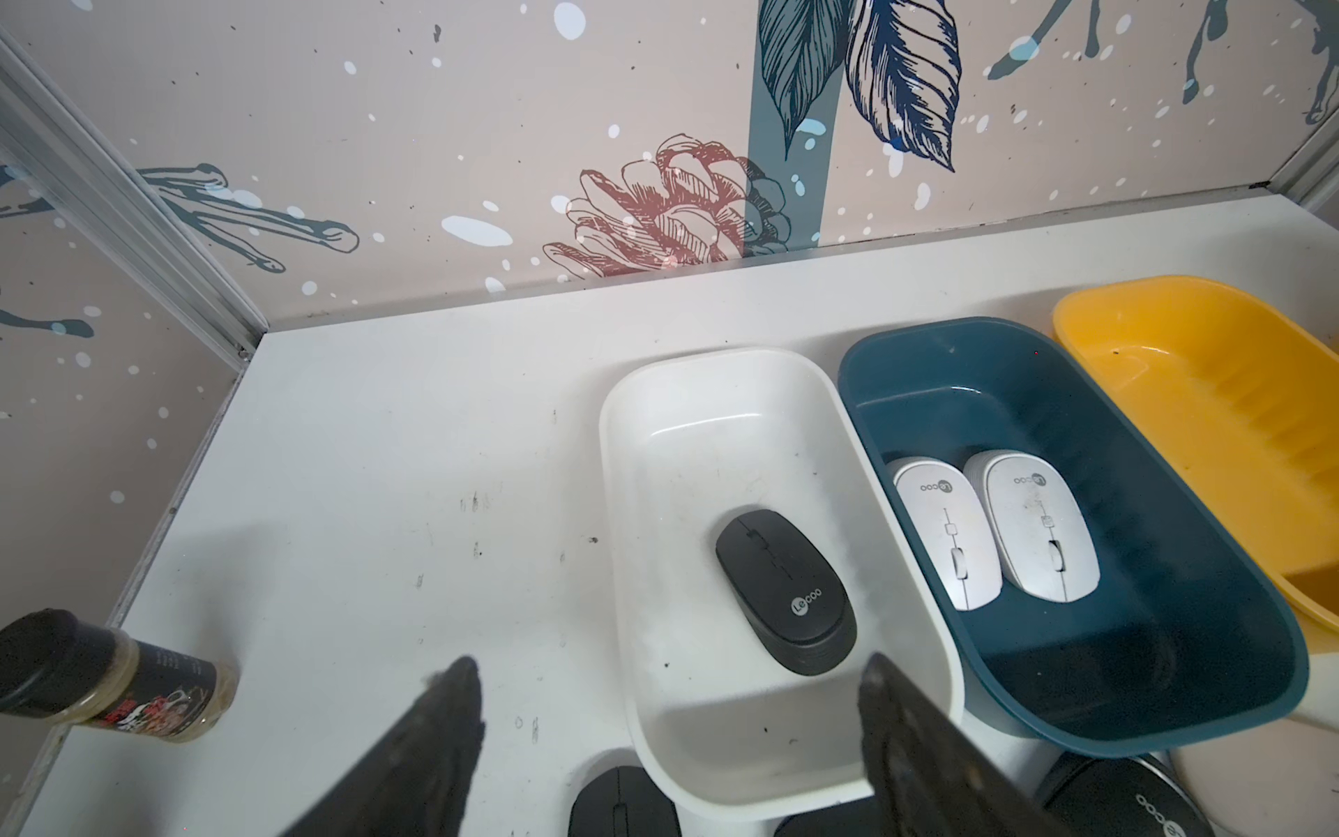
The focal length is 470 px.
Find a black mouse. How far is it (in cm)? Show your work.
Position in the image: (783, 577)
Edges: (746, 616), (829, 564)
Size in pixels = √((829 - 746)² + (616 - 564)²) = 98 px
Real size ≈ 5.9 cm
Depth = focal length × real size / size in pixels = 470 × 5.9 / 98 = 28.3 cm
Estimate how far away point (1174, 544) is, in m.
0.273
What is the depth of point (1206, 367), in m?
0.382
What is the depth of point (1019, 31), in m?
0.419
